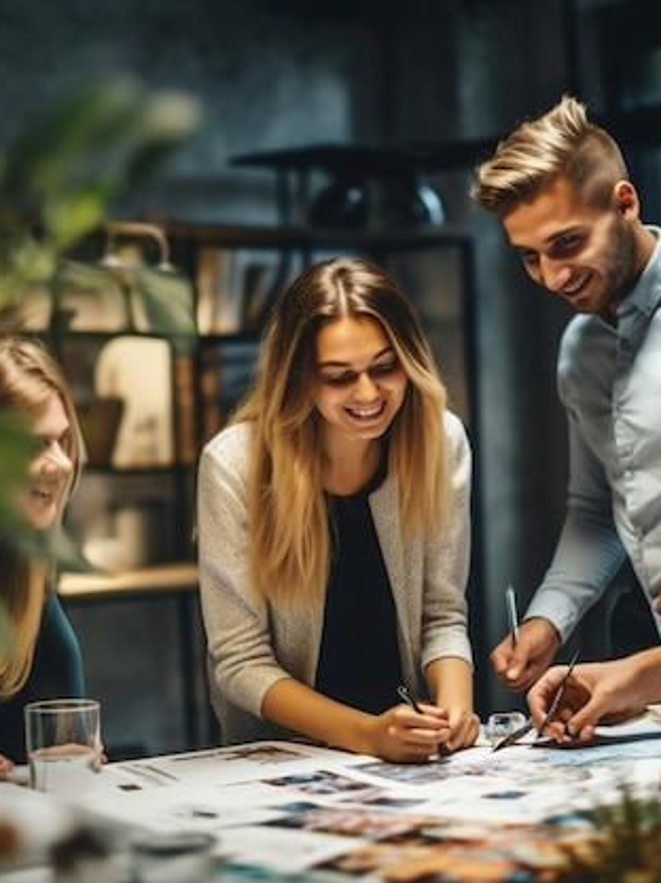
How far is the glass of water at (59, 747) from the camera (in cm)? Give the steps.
Edge pixels: (63, 699), (63, 795)
Actual size ≈ 12.4 cm
Size in pixels = 795 - 699 = 96 px
Focal length ≈ 1560 px
Depth = focal length * actual size / size in pixels = 1560 * 12.4 / 96 = 201.5 cm
